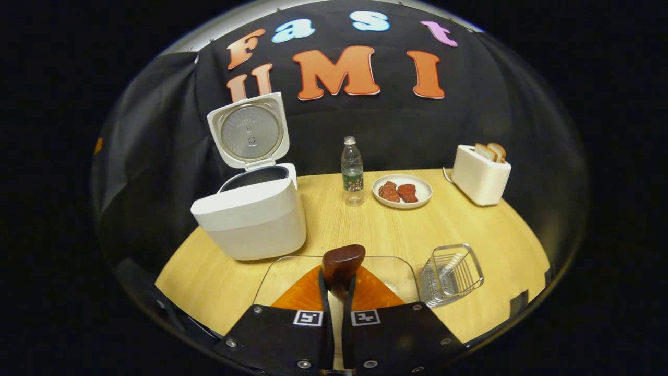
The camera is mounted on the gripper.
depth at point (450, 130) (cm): 60.5
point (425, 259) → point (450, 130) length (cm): 68.3
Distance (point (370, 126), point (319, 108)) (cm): 23.2
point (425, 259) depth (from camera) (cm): 26.9
